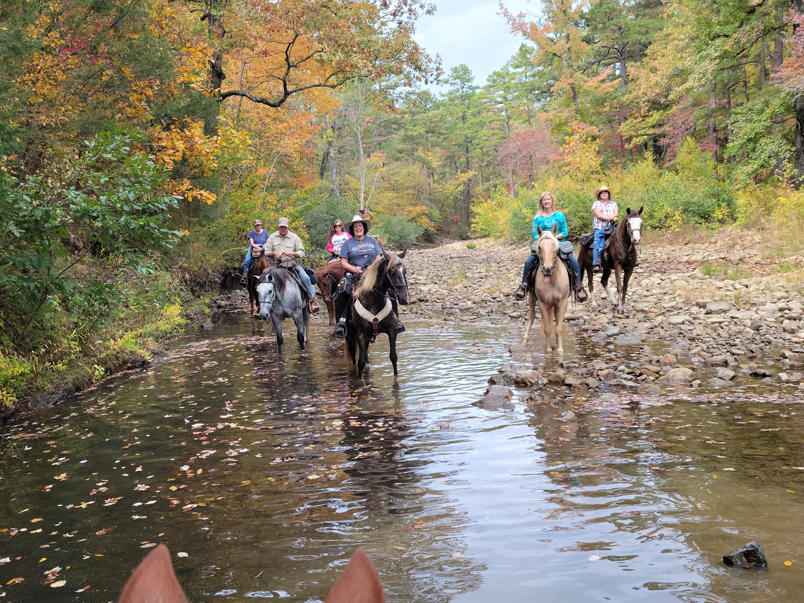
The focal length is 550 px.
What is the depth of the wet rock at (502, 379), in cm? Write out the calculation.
Opposite edges: (487, 380), (513, 378)
Real size ≈ 39.4 cm
Apparent size = √((513 − 487)² + (380 − 378)²) = 26 px
Depth = focal length × real size / apparent size = 550 × 39.4 / 26 = 833.5 cm
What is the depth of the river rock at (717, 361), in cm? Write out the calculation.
Opposite edges: (703, 362), (728, 361)
Real size ≈ 37.5 cm
Apparent size = √((728 − 703)² + (362 − 361)²) = 25 px
Depth = focal length × real size / apparent size = 550 × 37.5 / 25 = 825.0 cm
